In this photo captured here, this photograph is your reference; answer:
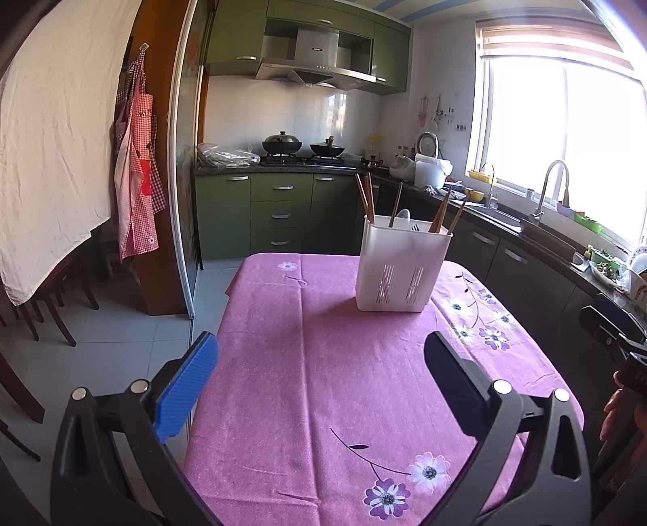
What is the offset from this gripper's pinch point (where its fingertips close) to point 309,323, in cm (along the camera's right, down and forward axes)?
(-1.8, 5.7, 25.8)

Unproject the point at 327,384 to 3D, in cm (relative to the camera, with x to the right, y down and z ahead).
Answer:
(0.9, 14.8, 28.7)

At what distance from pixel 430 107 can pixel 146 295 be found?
2523 mm

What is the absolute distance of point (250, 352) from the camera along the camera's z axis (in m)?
0.319

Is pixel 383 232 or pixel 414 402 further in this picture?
pixel 383 232

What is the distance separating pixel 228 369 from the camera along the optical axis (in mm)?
288

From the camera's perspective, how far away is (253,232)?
72.36 inches

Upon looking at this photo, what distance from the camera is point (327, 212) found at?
195.6cm

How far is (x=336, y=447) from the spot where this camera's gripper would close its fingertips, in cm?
17.6

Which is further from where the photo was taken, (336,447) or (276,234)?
(276,234)

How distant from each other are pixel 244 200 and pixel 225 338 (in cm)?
152.2

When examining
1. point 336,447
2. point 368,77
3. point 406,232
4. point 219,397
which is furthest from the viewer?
point 368,77

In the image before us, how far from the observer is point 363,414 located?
9.82 inches

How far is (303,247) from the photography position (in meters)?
2.046

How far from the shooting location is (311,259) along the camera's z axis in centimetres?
58.6

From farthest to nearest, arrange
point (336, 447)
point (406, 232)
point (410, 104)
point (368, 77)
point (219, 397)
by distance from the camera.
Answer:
point (410, 104), point (368, 77), point (406, 232), point (219, 397), point (336, 447)

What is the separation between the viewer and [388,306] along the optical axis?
0.424m

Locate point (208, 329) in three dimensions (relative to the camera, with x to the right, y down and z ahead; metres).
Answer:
(-0.642, 0.366, 1.289)

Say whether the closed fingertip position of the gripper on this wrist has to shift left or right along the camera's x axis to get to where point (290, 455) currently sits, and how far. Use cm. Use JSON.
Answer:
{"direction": "left", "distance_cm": 3.0}

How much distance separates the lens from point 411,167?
1497mm

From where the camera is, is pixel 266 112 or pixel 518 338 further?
pixel 266 112

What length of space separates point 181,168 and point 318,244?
1.245 m

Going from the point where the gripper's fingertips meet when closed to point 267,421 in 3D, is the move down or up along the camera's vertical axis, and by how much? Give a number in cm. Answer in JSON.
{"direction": "down", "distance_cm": 13.7}

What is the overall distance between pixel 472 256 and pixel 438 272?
79.0 cm

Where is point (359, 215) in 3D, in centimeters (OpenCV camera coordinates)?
(32.1, -40.9, 199.4)

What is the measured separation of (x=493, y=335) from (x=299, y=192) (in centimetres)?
164.8

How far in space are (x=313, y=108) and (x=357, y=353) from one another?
2.282m
